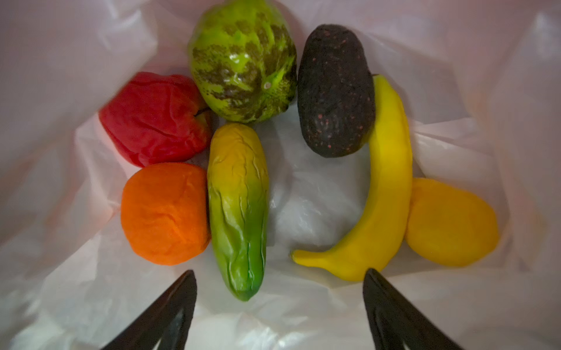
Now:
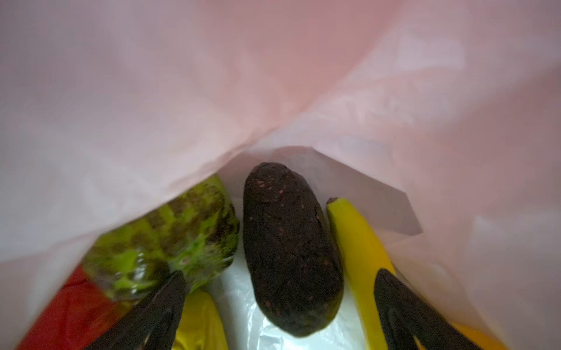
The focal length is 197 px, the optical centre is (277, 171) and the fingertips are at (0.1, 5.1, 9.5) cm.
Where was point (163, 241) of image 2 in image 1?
[266, 57]
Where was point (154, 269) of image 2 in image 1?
[255, 78]
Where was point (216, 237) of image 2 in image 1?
[289, 77]
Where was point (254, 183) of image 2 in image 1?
[320, 32]
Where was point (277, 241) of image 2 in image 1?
[335, 74]
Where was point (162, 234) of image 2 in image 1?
[266, 51]
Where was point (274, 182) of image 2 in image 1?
[338, 34]
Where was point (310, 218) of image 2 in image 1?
[362, 66]
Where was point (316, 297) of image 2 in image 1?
[356, 118]
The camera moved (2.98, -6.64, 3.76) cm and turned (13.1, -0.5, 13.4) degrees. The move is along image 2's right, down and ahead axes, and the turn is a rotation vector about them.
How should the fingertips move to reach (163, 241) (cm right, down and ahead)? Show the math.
Same point in image 1: (266, 57)
Lens distortion: small, but non-square pixels can throw off triangulation
Estimated depth ≈ 9.4 cm
Right of the camera ≈ -5.4 cm
Down from the camera ≈ 3.1 cm
Offset = (right, down, depth) − fingertips = (-5.4, 3.1, 9.4) − (0.1, 5.1, 9.5) = (-5.5, -2.0, -0.1) cm
If I closed now, would that point be between the fingertips? no
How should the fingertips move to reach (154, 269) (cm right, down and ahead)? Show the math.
Same point in image 1: (255, 78)
Lens distortion: small, but non-square pixels can throw off triangulation
Estimated depth ≈ 9.3 cm
Right of the camera ≈ -5.8 cm
Down from the camera ≈ 4.3 cm
Offset = (right, down, depth) − fingertips = (-5.8, 4.3, 9.3) − (0.1, 5.1, 9.5) = (-5.9, -0.8, -0.2) cm
If I closed now, would that point be between the fingertips? no
